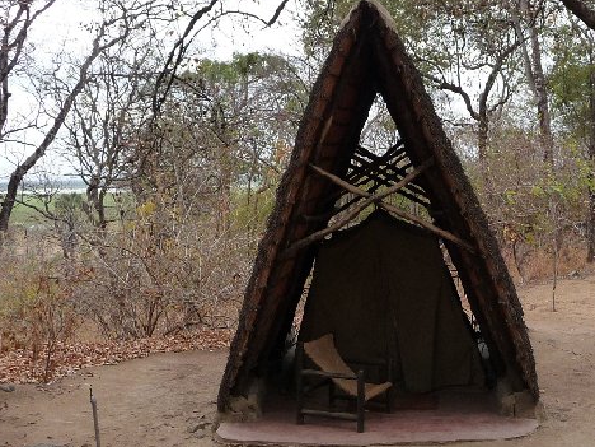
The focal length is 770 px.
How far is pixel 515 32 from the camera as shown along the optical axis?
16.8 metres

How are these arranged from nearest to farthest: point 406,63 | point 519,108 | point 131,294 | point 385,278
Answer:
1. point 406,63
2. point 385,278
3. point 131,294
4. point 519,108

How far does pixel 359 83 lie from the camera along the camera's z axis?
22.3 ft

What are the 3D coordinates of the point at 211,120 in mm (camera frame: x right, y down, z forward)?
(-1496, -1815, 13563)

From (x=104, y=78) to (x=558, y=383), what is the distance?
12833 millimetres

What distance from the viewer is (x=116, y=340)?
10.9 metres

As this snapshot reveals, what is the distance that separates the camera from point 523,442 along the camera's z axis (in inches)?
242

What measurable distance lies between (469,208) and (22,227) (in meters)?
12.5

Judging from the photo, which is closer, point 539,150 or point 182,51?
point 182,51

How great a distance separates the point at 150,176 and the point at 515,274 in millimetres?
9167

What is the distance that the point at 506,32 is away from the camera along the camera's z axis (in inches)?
677

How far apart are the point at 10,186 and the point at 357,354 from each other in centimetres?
1180

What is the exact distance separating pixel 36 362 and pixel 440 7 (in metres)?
6.87

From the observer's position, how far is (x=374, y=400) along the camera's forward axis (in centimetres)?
725

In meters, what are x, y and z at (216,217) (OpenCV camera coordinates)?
(-1.18, -0.10, 11.52)

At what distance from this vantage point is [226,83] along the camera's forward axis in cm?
1949

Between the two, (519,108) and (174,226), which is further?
(519,108)

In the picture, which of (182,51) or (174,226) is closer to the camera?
(182,51)

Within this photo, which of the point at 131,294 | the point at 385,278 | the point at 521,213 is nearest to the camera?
the point at 385,278

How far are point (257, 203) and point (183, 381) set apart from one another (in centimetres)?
443

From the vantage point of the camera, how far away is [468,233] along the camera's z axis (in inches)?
256

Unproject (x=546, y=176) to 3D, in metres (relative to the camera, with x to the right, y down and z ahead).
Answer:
(4.78, -0.90, 14.41)

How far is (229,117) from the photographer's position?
14327 mm
